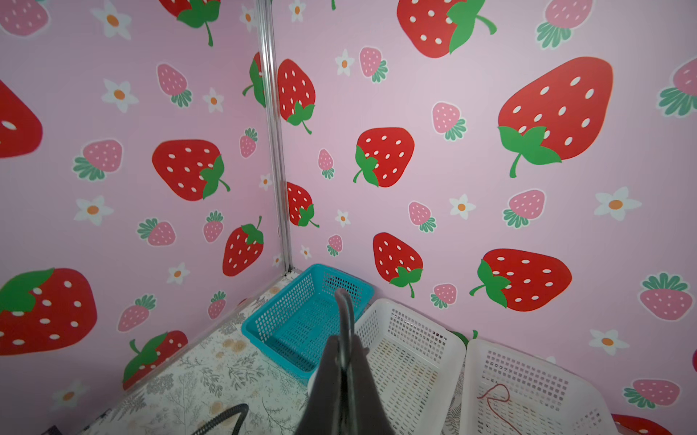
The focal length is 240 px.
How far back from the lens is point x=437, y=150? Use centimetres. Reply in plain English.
In this image, the depth of point x=437, y=150 is roughly 62.9 centimetres.
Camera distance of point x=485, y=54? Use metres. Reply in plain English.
In this image, the depth of point x=485, y=54 is roughly 0.519 metres.
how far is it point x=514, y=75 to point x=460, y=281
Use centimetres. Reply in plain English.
distance from point x=514, y=75 to point x=460, y=281 is roughly 49.1 centimetres
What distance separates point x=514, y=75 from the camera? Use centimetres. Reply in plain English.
The depth of point x=514, y=75 is 50.3 centimetres.
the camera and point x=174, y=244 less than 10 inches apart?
No.
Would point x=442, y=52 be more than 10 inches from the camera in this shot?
Yes.
